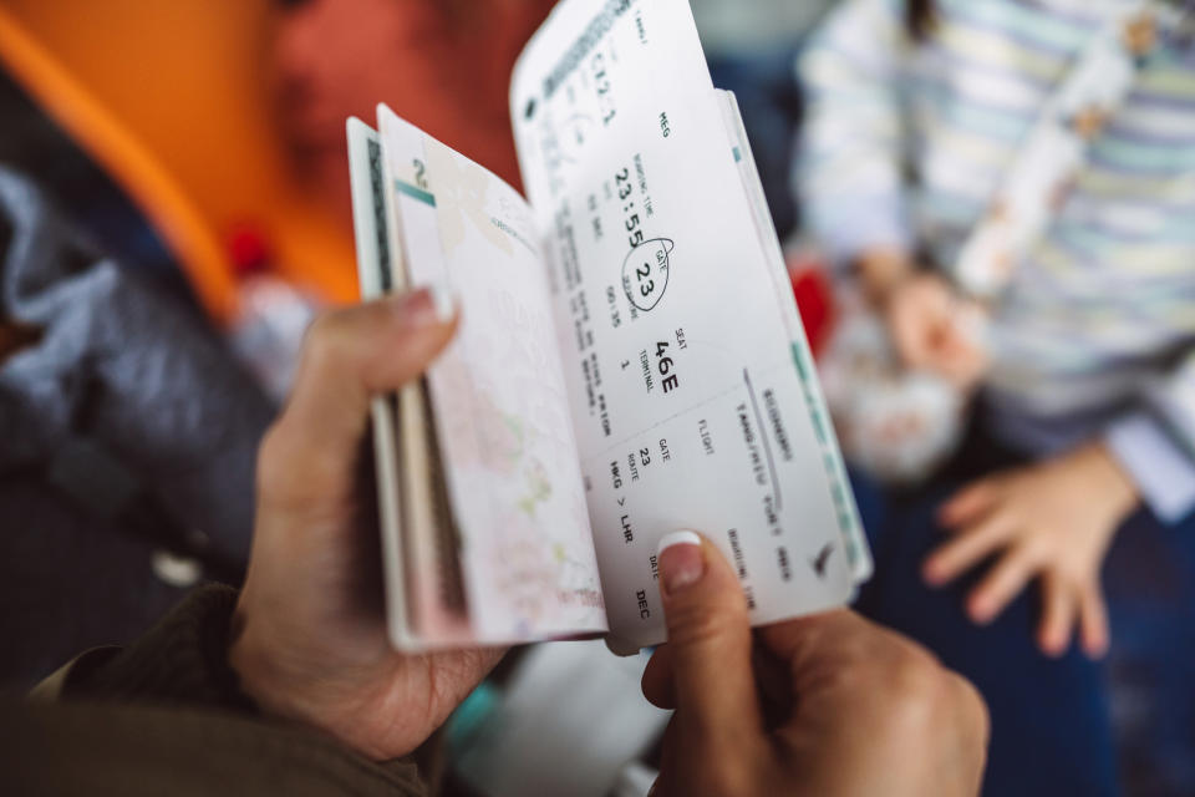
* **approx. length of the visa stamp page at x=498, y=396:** 12.3 centimeters
